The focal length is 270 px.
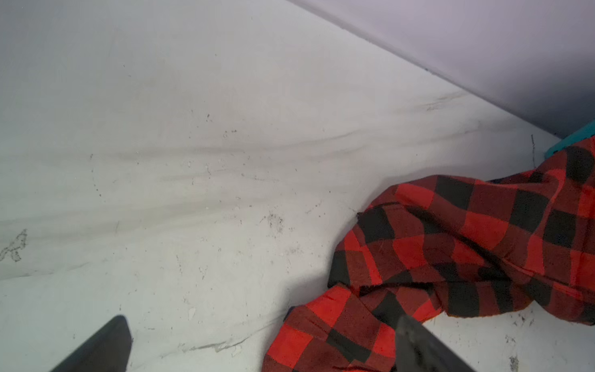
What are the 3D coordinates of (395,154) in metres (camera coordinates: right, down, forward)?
(0.139, -0.042, 0.405)

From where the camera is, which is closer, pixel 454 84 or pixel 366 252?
pixel 366 252

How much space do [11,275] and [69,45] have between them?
0.227 m

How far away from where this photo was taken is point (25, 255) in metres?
0.213

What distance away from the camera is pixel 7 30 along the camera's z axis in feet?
0.817

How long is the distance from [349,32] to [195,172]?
12.76 inches

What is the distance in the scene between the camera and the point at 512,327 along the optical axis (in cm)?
40.4

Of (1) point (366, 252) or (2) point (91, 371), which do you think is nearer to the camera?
(2) point (91, 371)

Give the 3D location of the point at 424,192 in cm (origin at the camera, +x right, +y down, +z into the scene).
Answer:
(15.7, 0.7, 35.9)

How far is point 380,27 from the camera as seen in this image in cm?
45.6

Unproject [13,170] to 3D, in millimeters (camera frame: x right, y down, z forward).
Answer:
(-266, -13, 224)

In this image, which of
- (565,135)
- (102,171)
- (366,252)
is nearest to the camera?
(102,171)

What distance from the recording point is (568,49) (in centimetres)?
44.1

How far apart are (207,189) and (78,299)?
148 mm

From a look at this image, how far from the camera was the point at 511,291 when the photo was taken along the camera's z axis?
38.5cm

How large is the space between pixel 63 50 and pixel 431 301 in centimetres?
49.7

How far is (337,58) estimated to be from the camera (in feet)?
1.347

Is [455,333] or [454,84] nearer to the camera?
[455,333]

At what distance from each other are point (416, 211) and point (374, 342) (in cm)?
15.9

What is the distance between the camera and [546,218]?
366 millimetres

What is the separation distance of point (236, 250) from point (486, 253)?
0.307m

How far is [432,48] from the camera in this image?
47.5 centimetres

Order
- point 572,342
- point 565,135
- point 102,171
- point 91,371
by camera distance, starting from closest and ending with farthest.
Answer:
point 91,371
point 102,171
point 572,342
point 565,135
